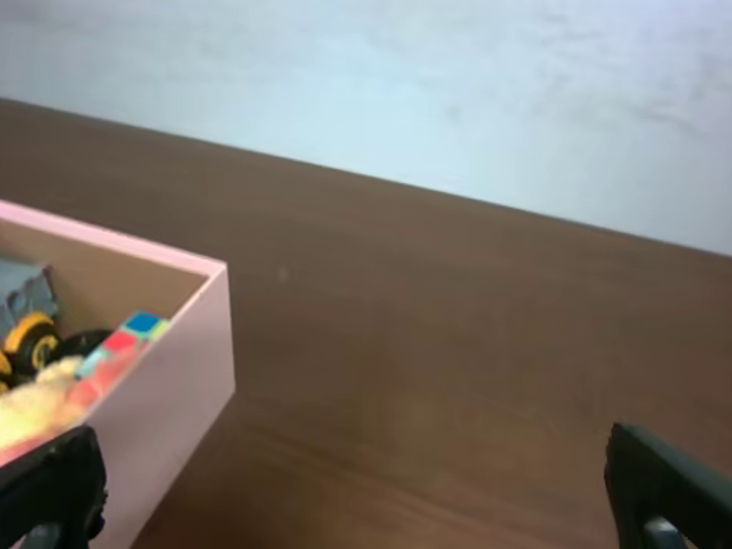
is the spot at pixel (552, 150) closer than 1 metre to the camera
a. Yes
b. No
a
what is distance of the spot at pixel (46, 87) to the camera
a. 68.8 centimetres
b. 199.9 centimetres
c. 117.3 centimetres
a
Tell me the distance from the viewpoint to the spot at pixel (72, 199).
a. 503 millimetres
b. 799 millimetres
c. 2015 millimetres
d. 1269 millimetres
a
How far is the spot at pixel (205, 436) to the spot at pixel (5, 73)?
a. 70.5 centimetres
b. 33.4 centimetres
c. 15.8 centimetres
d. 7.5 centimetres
a
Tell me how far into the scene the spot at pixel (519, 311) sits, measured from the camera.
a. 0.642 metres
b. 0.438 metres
b
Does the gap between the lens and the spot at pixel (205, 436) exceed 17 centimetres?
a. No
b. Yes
b
